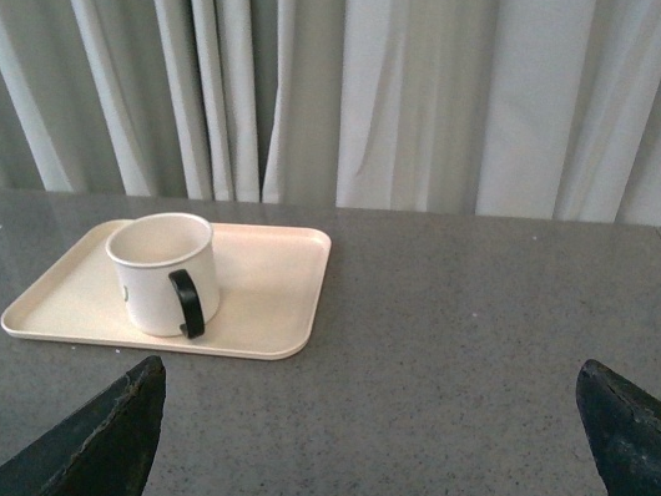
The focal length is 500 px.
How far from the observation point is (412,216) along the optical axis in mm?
689

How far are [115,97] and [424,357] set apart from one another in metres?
0.528

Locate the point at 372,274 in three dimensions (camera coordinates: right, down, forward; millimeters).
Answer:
(47, 31, 562)

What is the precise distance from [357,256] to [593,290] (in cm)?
26.2

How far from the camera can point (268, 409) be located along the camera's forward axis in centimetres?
39.6

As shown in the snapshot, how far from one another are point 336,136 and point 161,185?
28.5 cm

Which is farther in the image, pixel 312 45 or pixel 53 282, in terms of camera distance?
pixel 312 45

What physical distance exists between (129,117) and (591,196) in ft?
2.052

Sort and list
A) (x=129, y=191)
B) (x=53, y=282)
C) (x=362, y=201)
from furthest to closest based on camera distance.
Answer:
(x=129, y=191)
(x=362, y=201)
(x=53, y=282)

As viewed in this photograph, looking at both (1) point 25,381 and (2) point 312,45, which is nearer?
(1) point 25,381

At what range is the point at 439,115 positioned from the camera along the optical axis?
0.615 metres

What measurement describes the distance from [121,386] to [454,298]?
470mm

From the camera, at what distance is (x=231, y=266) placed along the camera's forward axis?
577 millimetres

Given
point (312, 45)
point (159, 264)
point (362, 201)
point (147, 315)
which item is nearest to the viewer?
point (159, 264)

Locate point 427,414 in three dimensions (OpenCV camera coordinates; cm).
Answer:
(7.7, 13.2, 39.0)

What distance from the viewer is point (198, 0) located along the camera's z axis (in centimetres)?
58.1

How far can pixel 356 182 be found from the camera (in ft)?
2.219

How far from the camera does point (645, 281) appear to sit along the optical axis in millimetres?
547

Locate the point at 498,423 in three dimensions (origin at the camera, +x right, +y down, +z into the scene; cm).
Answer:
(13.0, 13.6, 38.1)

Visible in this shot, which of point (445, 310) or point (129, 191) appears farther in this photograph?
point (129, 191)

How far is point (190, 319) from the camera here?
1.401ft

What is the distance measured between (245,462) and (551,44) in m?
0.508

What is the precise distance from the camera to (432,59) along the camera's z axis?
1.882 feet
